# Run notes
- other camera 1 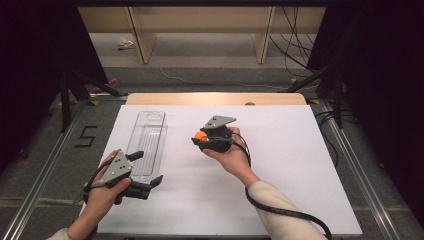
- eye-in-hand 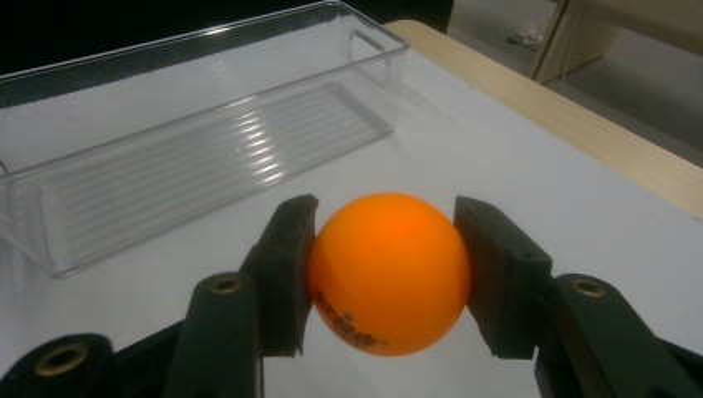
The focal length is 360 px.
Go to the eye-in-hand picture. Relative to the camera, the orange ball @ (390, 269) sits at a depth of 3 in.
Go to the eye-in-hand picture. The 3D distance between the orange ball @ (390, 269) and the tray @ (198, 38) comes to 10 in.
